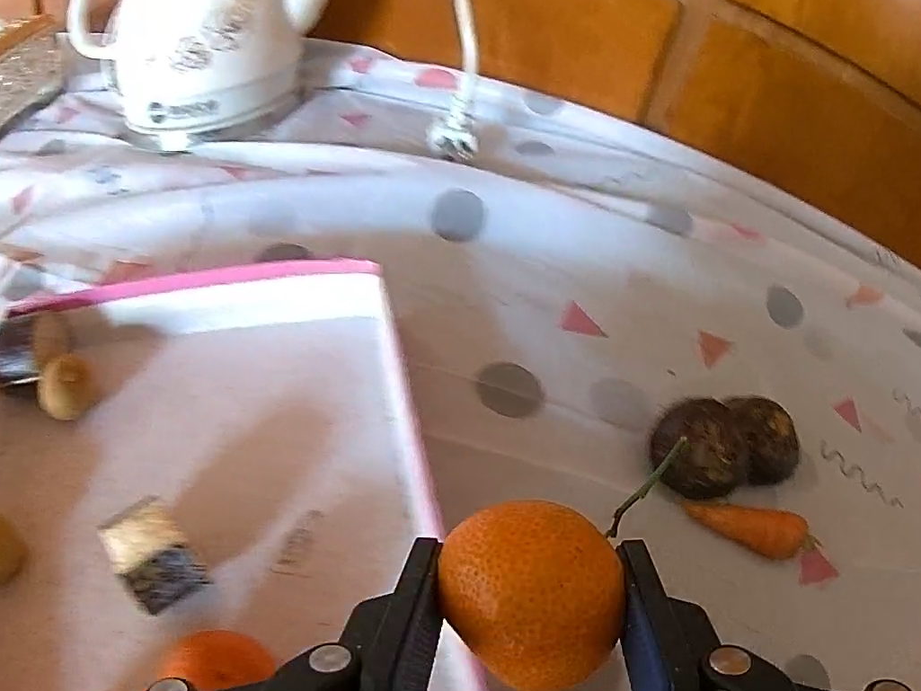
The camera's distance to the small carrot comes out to 21.3 centimetres.
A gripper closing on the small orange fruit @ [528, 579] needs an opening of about 3.3 centimetres.
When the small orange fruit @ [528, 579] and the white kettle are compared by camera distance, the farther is the white kettle.
